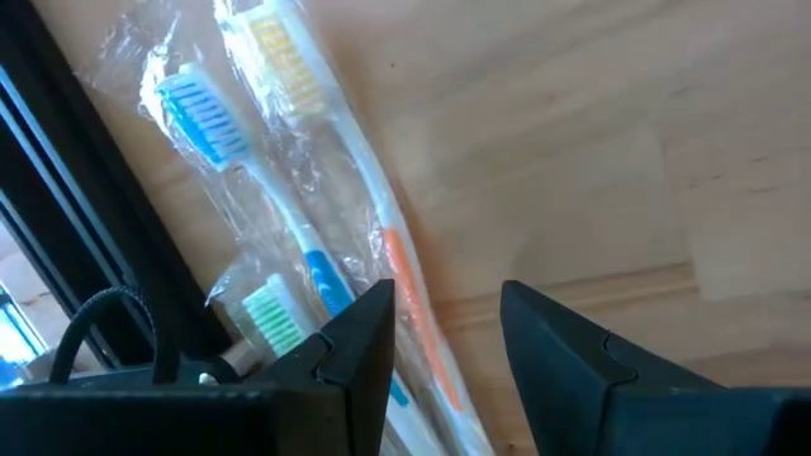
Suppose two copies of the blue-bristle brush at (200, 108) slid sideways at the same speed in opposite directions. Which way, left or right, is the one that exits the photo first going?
Left.
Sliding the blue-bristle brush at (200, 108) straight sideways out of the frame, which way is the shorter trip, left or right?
Left.
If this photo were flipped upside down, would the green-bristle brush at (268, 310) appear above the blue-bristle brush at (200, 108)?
Yes.
